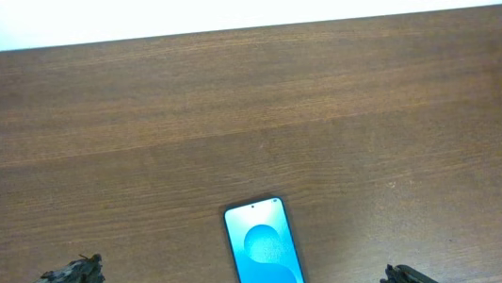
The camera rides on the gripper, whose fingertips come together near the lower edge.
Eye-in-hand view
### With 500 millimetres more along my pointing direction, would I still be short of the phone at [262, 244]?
No.

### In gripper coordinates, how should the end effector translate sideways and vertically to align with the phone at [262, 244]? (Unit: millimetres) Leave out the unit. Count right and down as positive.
16, 169

